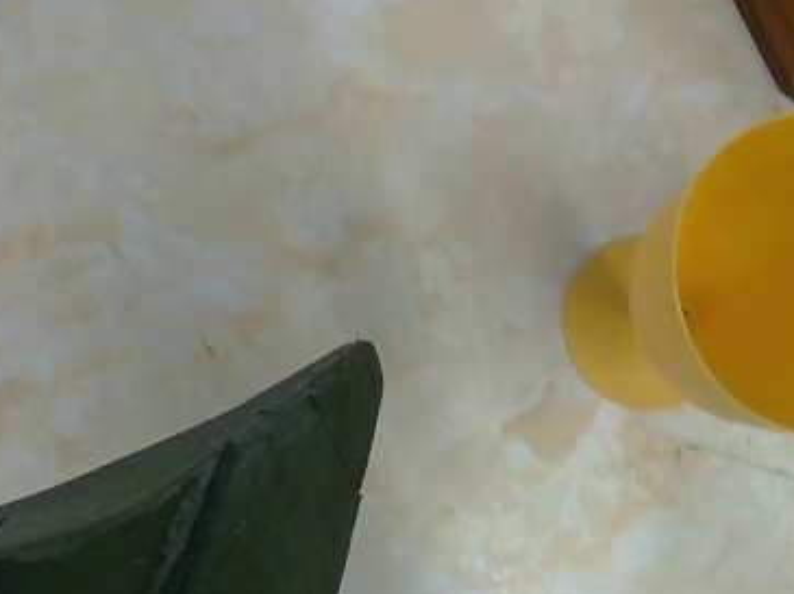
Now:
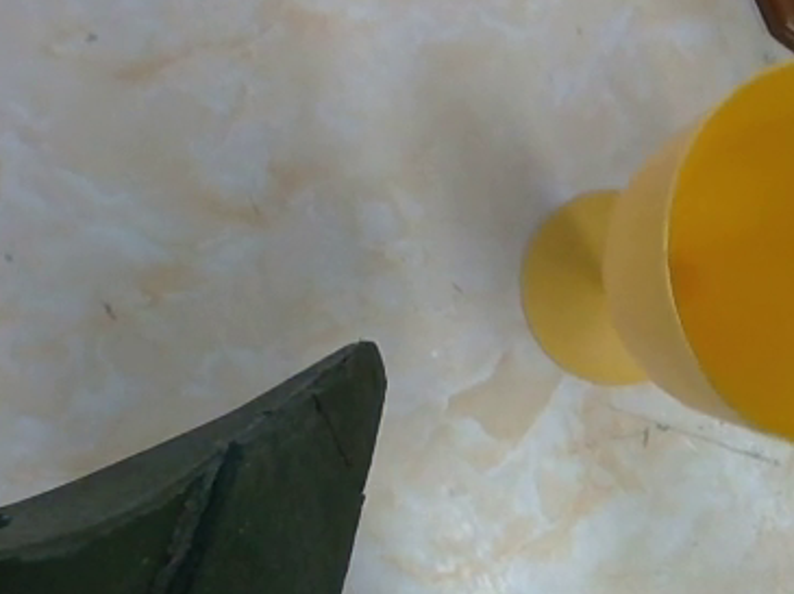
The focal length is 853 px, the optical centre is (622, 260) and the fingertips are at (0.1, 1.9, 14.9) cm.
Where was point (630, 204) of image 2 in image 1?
[647, 243]
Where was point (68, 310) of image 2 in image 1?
[177, 351]
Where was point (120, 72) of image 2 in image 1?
[218, 147]
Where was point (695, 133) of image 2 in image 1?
[693, 180]
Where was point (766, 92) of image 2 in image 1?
[753, 145]
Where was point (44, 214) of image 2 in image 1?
[157, 269]
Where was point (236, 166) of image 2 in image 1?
[314, 224]
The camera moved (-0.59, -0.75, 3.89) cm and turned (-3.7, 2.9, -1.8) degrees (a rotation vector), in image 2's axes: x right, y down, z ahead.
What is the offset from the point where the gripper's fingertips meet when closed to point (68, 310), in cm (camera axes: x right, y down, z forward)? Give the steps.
Same point in image 1: (177, 351)
Lens distortion: small
Without the rotation = (177, 351) rotated by (3.7, -2.9, 1.8) degrees = (121, 282)
Parallax in x = 121 - 68 = 53 px
Pixels from centre = 121 - 622 = -501 px
Depth = (focal length · move right - pixels from centre · move ahead) / parallax = (853 · (-0.59) - (-501) · 3.89) / 53 = (-503.27 - (-1948.89)) / 53 = 1445.62 / 53 = 27.3 cm
Right of the camera ≈ -17.9 cm
Down from the camera ≈ 1.6 cm
From the fingertips = (right, down, depth) - fingertips = (-17.9, 1.6, 27.3) - (0.1, 1.9, 14.9) = (-18.0, -0.3, 12.4) cm
Between the fingers? no
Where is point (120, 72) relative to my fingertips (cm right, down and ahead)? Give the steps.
Same point in image 1: (218, 147)
Lens distortion: small
Without the rotation = (218, 147) rotated by (3.7, -2.9, 1.8) degrees = (164, 73)
Parallax in x = 164 - 120 = 44 px
Pixels from centre = 164 - 622 = -458 px
Depth = (focal length · move right - pixels from centre · move ahead) / parallax = (853 · (-0.59) - (-458) · 3.89) / 44 = (-503.27 - (-1781.62)) / 44 = 1278.35 / 44 = 29.1 cm
Right of the camera ≈ -17.3 cm
Down from the camera ≈ -6.5 cm
From the fingertips = (right, down, depth) - fingertips = (-17.3, -6.5, 29.1) - (0.1, 1.9, 14.9) = (-17.4, -8.4, 14.2) cm
Between the fingers? no
